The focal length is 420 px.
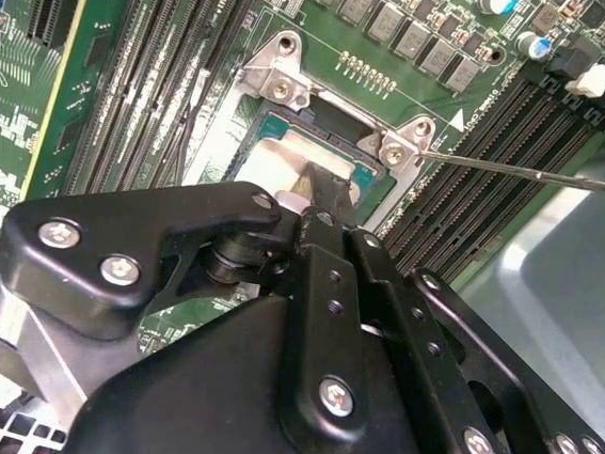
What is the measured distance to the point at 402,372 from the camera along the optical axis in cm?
8.2

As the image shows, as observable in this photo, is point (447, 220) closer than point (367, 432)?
No

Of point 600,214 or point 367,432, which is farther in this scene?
point 600,214

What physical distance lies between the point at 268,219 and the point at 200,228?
0.069 feet

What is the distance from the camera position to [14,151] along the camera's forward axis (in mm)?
154

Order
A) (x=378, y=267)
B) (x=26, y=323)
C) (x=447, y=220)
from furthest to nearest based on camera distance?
(x=447, y=220) → (x=378, y=267) → (x=26, y=323)

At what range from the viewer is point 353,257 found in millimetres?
121

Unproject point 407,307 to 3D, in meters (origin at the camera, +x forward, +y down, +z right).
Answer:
(0.097, 0.018, 0.024)

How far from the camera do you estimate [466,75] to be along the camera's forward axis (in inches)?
5.41

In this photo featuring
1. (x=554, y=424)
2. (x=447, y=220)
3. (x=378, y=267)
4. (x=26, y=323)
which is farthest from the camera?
(x=447, y=220)

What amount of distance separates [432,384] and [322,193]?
0.079 metres

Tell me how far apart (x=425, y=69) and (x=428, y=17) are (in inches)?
0.63

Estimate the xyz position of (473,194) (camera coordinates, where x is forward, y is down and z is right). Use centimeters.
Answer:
(16.5, -1.2, 6.6)

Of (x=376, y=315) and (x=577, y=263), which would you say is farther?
(x=577, y=263)

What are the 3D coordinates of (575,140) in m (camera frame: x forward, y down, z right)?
(0.153, -0.031, 0.099)

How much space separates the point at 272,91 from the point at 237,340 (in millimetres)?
95

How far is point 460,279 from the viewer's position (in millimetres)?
189

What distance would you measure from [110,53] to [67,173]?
48mm

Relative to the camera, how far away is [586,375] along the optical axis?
134 millimetres

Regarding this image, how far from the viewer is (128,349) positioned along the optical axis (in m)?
0.068

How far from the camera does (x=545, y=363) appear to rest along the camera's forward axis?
14.6cm

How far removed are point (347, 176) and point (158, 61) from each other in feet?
0.250

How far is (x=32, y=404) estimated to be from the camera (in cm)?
24.5
